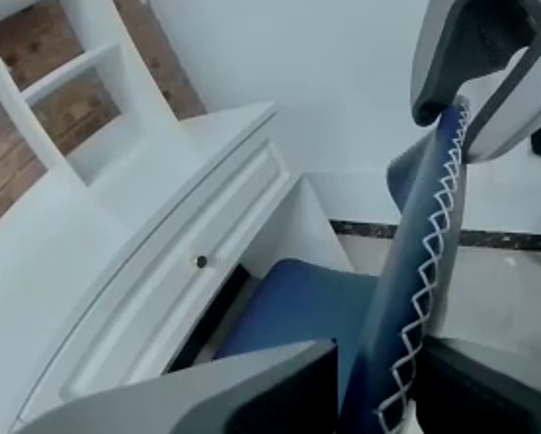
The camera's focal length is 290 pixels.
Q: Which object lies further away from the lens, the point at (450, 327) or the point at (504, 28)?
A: the point at (450, 327)
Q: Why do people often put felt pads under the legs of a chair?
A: Felt pads help keep the legs from scratching the floor and make the chair quieter to move.
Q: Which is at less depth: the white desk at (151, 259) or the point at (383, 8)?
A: the white desk at (151, 259)
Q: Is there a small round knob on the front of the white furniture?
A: Yes, a small dark knob is fixed to its front panel.
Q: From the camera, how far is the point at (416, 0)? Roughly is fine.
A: approximately 50 cm
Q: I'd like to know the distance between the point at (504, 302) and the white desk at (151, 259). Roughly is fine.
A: approximately 94 cm
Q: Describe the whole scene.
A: A tilted view shows a white piece of furniture with a drawer-like front and open shelving on top, next to a pale wall. Gripper jaws reach in from the edges, and between them is a blue upright piece with pale zigzag stitching. A flat blue surface sits lower down, and a dark strip runs along the base of the wall.
